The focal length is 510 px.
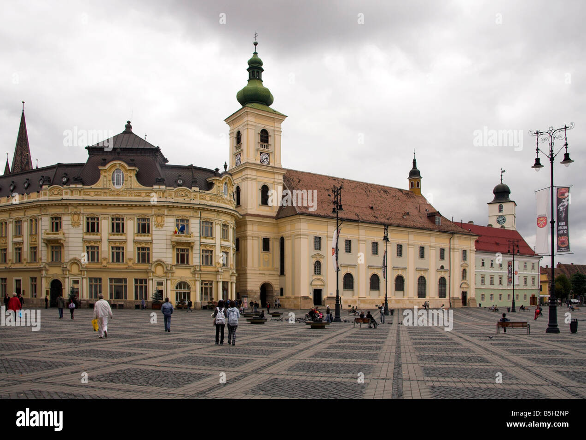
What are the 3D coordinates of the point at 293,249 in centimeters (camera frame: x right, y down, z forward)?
(6, 377, 6400)

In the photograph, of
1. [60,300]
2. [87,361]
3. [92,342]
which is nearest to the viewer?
[87,361]

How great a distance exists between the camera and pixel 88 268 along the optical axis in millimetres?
51504

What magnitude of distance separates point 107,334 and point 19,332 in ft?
14.4

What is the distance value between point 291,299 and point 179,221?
18.3 meters

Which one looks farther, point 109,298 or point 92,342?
point 109,298

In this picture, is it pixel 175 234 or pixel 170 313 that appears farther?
pixel 175 234

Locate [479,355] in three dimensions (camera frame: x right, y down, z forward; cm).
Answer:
(671, 487, 1831)

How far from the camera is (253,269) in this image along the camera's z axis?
64243 mm

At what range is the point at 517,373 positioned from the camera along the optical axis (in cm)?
1412

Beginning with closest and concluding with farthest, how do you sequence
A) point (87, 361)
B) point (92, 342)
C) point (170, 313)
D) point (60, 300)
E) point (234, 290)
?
point (87, 361) → point (92, 342) → point (170, 313) → point (60, 300) → point (234, 290)

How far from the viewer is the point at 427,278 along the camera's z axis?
76027 mm

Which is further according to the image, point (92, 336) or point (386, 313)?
point (386, 313)

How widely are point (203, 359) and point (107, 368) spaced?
3.23m

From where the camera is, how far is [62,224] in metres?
52.1

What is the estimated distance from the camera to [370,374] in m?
13.8

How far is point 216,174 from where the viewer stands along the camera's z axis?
189ft

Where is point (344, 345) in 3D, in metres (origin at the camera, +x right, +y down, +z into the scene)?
(2.14, 5.26, 21.25)

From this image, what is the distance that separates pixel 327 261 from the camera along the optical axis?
65.6 metres

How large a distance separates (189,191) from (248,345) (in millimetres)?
35849

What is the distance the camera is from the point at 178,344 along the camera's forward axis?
2013cm

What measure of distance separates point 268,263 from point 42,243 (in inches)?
1054

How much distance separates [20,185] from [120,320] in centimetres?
3104
